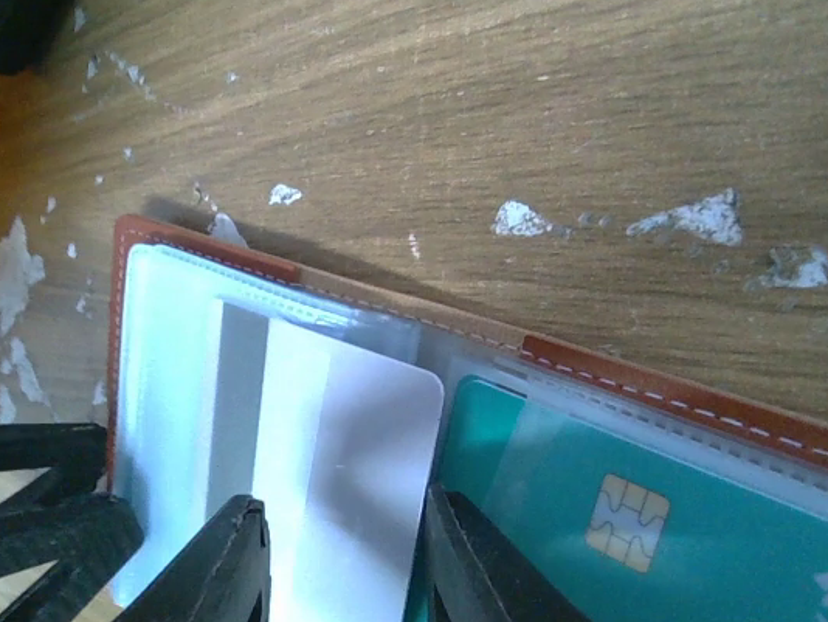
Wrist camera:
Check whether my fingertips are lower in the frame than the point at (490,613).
no
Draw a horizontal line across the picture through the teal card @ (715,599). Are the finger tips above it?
yes
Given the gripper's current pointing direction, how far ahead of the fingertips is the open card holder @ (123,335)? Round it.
about 2 inches
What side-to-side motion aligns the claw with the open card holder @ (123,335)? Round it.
2 inches left
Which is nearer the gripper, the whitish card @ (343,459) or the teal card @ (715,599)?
the whitish card
